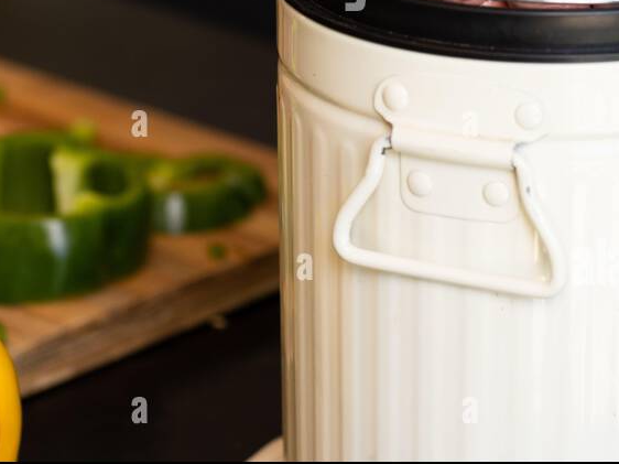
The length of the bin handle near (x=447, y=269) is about 6.1 cm.
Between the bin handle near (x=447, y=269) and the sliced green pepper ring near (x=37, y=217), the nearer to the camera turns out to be the bin handle.
